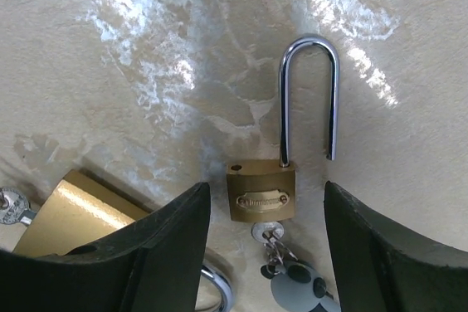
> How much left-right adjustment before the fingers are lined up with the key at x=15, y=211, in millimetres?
116 millimetres to the left
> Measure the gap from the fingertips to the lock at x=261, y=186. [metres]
~0.009 metres
